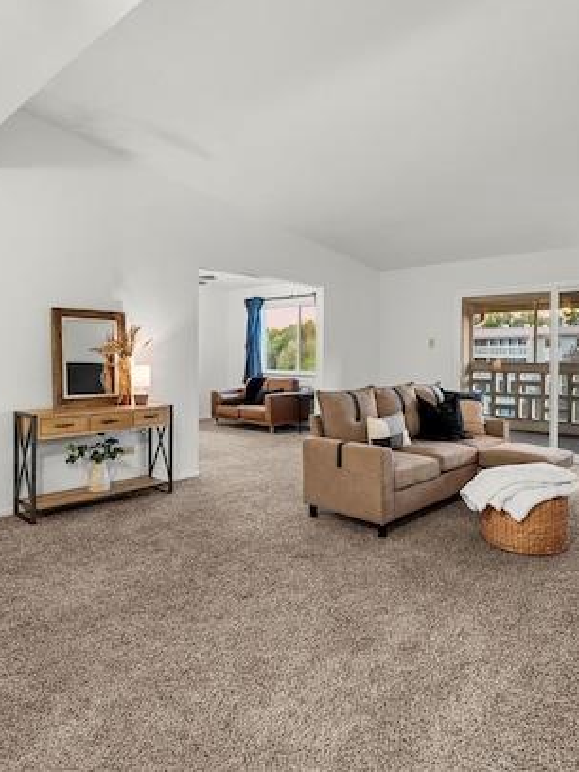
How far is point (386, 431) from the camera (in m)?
4.035
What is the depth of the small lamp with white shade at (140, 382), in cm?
452.3
